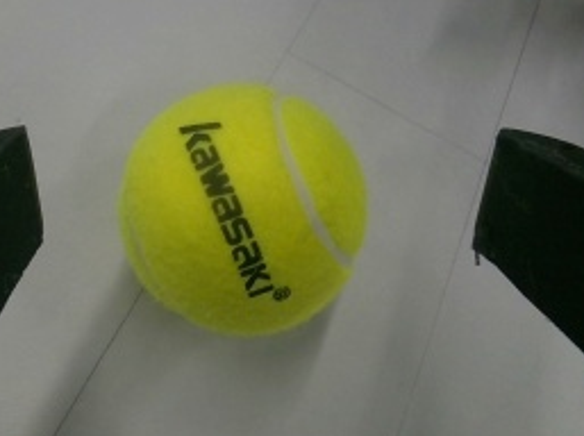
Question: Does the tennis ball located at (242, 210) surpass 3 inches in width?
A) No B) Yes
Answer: A) No

